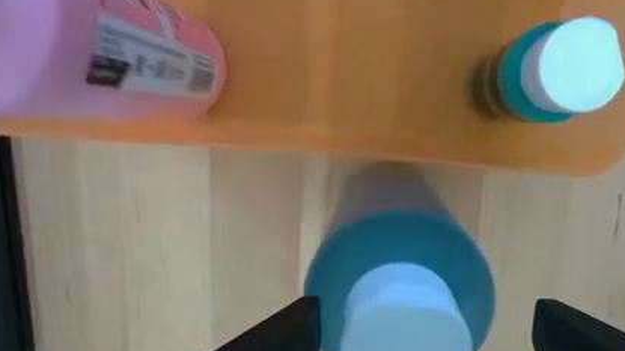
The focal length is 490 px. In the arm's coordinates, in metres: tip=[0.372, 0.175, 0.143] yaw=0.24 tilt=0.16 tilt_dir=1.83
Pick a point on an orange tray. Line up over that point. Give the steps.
Orange tray: at (357, 35)
Where the gripper would land: (426, 318)
Gap right in the image ≈ -0.023 m
Gap up in the image ≈ 0.089 m
Image right, in the arm's axes = (cos(yaw), sin(yaw)) = (cos(0.24), sin(0.24)) = (0.971, 0.238)
Image up, in the arm's axes = (-sin(yaw), cos(yaw)) = (-0.238, 0.971)
Move = gap right × image right + gap up × image up = -0.023 × (0.971, 0.238) + 0.089 × (-0.238, 0.971) = (-0.044, 0.081) m
Target = tip + move = (0.372, 0.175) + (-0.044, 0.081) = (0.328, 0.256) m
Distance to move = √((-0.044)² + 0.081²) = 0.092 m
Already lined up (within 0.02 m)? 0.092 ≥ 0.02, so no
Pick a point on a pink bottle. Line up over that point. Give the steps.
Pink bottle: at (33, 38)
Where the gripper would land: (426, 318)
Gap right in the image ≈ -0.086 m
Gap up in the image ≈ 0.062 m
Image right, in the arm's axes = (cos(yaw), sin(yaw)) = (cos(0.24), sin(0.24)) = (0.971, 0.238)
Image up, in the arm's axes = (-sin(yaw), cos(yaw)) = (-0.238, 0.971)
Move = gap right × image right + gap up × image up = -0.086 × (0.971, 0.238) + 0.062 × (-0.238, 0.971) = (-0.098, 0.040) m
Target = tip + move = (0.372, 0.175) + (-0.098, 0.040) = (0.274, 0.215) m
Distance to move = √((-0.098)² + 0.040²) = 0.106 m
Already lined up (within 0.02 m)? 0.106 ≥ 0.02, so no
